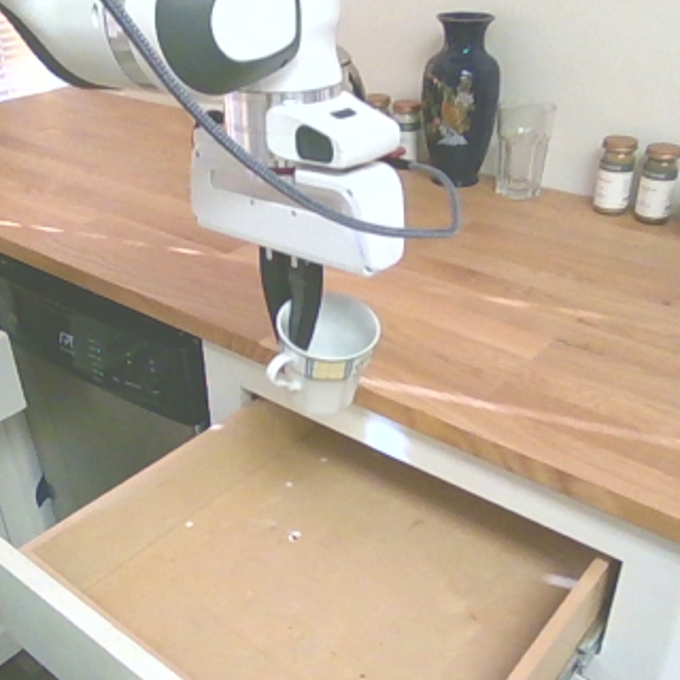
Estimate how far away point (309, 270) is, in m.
0.649
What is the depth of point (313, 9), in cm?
54.6
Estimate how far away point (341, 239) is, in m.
0.599
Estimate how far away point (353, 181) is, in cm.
56.2
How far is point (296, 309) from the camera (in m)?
0.672
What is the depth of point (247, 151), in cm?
59.2
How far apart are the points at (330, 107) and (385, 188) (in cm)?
6.9
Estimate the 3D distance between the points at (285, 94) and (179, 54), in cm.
10.4
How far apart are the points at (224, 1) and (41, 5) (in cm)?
13.1
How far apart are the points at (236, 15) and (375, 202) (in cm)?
15.1
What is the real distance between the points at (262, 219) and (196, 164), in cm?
7.9
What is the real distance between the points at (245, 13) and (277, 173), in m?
0.133
